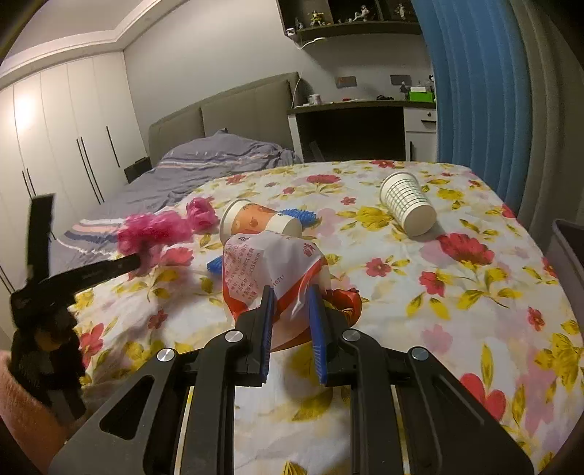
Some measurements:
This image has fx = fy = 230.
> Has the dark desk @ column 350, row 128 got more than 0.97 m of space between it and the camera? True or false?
true
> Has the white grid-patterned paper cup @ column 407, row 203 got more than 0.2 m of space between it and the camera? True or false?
true
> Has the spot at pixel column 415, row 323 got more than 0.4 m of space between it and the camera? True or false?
false
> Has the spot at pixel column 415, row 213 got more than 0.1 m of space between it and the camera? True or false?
true
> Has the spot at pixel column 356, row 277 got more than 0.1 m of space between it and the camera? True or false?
true
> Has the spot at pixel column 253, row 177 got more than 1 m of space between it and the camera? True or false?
false
